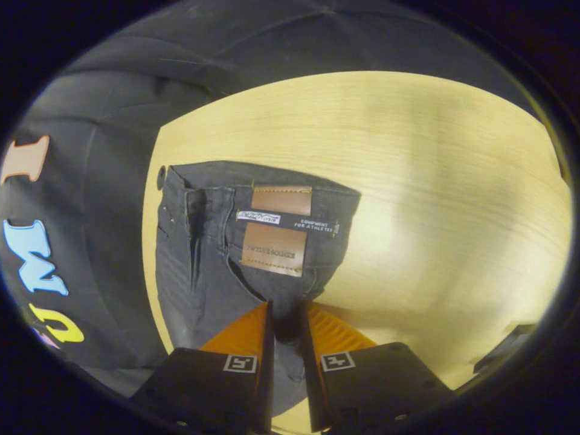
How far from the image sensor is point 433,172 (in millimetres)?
102

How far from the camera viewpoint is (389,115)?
11.6 cm

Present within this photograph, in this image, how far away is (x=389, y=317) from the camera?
0.116 meters

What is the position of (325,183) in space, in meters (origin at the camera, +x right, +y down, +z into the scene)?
(0.027, -0.028, 0.140)

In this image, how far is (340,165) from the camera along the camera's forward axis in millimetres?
139

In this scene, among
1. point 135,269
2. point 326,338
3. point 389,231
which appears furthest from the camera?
point 135,269

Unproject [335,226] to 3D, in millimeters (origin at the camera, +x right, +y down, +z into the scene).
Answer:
(32, 7, 133)

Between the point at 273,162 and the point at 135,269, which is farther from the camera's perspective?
the point at 135,269

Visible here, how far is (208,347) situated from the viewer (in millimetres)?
75

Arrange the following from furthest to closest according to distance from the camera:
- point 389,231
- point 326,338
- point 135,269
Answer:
1. point 135,269
2. point 389,231
3. point 326,338

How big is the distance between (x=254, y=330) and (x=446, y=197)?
15.8cm

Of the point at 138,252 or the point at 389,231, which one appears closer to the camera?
the point at 389,231

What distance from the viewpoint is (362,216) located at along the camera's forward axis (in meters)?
0.131

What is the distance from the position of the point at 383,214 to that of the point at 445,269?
0.066 m

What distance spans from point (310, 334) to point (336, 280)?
57mm

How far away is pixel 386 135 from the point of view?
0.389 feet

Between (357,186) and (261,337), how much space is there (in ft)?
0.422

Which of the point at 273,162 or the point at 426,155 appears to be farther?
the point at 273,162

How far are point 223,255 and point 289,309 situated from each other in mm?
93

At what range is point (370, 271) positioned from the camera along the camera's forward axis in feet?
0.415

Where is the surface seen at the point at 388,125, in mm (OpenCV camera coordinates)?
(75, -79, 117)

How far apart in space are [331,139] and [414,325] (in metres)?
0.182

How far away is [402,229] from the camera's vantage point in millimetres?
116
